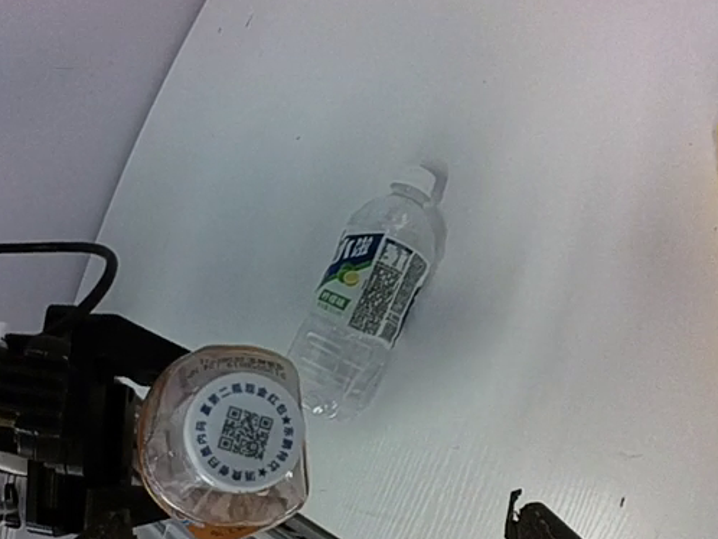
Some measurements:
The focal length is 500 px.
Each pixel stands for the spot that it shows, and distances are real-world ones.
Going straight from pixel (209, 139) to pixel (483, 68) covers 34.7 cm.
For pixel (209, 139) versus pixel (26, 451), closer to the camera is pixel (26, 451).
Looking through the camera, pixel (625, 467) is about 27.4 cm away.
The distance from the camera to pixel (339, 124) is 48.1 cm.
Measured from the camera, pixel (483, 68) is 41.4 cm away.
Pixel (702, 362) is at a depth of 26.7 cm.
